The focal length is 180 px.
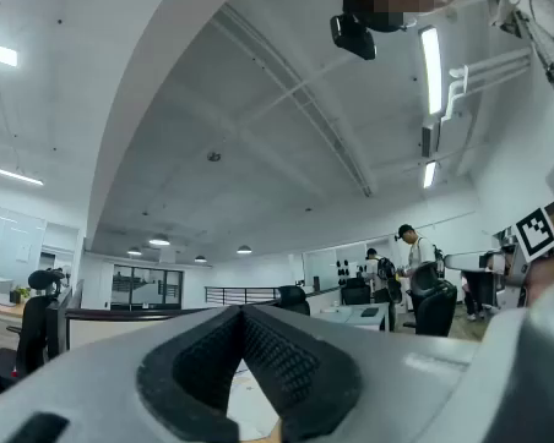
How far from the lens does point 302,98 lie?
227.9 centimetres

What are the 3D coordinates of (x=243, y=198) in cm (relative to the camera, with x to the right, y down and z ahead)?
(-92.5, -63.6, 506.2)

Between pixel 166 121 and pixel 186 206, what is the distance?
2.946 meters

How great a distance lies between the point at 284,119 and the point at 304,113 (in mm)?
435

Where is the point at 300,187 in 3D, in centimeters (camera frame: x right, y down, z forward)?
(64.4, -89.0, 493.0)

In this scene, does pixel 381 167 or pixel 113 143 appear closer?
pixel 113 143

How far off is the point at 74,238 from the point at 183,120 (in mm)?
4280

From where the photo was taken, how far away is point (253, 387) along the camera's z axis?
60.0 cm

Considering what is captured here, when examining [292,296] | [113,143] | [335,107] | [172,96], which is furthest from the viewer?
[335,107]

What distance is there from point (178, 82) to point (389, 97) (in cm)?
304.5

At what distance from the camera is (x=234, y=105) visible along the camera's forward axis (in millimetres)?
2408

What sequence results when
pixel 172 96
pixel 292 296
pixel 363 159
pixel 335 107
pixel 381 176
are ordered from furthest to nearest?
pixel 381 176
pixel 363 159
pixel 335 107
pixel 172 96
pixel 292 296

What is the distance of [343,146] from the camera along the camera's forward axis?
3.175 m

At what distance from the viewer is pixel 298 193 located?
206.86 inches

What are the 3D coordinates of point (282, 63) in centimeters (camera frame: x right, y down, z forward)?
(13.6, -173.9, 167.9)

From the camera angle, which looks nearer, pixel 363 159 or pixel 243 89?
pixel 243 89

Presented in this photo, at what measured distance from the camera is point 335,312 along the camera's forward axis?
2.218 metres

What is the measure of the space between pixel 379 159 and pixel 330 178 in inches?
49.39

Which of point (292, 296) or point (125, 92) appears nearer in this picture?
point (125, 92)

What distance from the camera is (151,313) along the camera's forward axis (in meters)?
0.785

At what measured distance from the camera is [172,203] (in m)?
4.616

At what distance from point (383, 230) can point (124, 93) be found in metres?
6.011

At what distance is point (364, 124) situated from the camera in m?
2.915
